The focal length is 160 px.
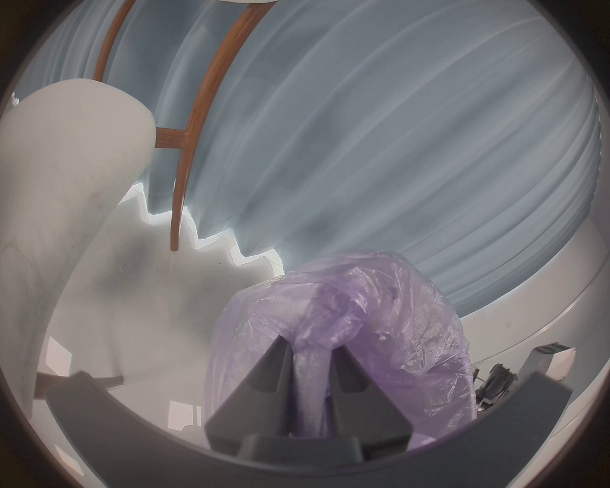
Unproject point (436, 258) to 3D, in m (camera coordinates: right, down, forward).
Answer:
(0.583, 0.059, 0.618)

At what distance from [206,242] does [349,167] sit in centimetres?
54.5

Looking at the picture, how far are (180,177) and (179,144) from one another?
0.246ft

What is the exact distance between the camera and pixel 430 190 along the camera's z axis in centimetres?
43.3

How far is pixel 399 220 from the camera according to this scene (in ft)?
1.83

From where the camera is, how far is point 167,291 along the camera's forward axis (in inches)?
15.14

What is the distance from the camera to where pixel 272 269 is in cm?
69.2

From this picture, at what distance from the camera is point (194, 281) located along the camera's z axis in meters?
0.45

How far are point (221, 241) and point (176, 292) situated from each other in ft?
0.83

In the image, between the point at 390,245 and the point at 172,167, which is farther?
the point at 390,245

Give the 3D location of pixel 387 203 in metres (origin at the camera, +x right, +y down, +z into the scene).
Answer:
(0.257, -0.131, 0.480)

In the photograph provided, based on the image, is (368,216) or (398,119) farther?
(368,216)

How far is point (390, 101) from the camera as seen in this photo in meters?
0.28

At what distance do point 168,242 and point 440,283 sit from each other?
50.89 inches

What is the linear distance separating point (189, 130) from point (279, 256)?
0.56 metres

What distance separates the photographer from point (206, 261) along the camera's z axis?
1.692ft

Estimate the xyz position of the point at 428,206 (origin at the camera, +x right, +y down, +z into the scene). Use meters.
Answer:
(0.417, -0.130, 0.475)

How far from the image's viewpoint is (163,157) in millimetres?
308

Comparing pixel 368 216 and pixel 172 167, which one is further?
pixel 368 216

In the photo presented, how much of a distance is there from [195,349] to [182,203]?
389 mm

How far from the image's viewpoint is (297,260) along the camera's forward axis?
674mm
